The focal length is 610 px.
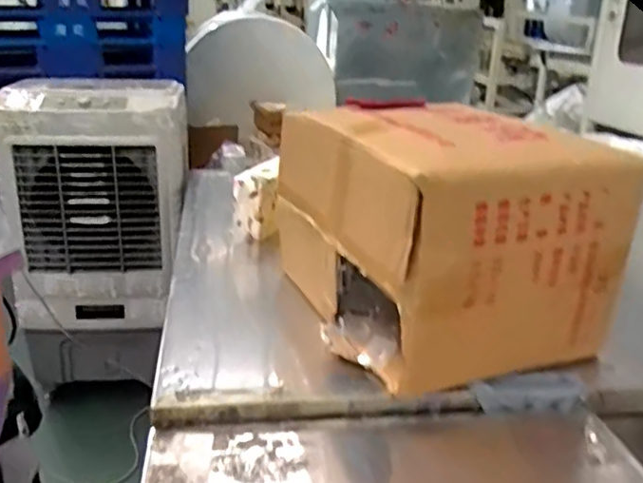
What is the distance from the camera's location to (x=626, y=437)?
1140mm

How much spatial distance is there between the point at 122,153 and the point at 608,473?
1599mm

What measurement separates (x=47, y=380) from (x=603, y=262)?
1976 millimetres

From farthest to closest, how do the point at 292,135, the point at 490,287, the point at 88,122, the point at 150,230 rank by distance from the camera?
1. the point at 150,230
2. the point at 88,122
3. the point at 292,135
4. the point at 490,287

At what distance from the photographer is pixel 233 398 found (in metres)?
0.968

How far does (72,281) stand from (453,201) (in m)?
1.577

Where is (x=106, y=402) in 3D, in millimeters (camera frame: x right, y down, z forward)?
(-830, 623, 2328)

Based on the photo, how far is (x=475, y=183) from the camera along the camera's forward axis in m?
0.871

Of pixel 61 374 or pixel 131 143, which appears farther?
pixel 61 374

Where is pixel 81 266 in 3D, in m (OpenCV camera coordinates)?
(-0.823, 0.086, 2.058)

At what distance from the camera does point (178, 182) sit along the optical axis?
2025mm

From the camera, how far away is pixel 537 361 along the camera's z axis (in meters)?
1.056

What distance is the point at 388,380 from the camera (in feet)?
3.437

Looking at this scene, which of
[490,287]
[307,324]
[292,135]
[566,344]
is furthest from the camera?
[307,324]

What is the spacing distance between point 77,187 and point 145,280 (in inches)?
15.32

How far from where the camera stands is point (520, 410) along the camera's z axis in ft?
3.386

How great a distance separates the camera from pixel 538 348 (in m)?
1.046

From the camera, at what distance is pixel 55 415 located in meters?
2.305

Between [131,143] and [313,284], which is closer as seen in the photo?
[313,284]

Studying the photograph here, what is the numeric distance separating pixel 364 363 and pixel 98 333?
4.624 feet

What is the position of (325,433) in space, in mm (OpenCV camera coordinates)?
(6, 303, 976)

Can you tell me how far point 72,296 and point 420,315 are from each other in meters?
1.518

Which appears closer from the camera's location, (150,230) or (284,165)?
(284,165)
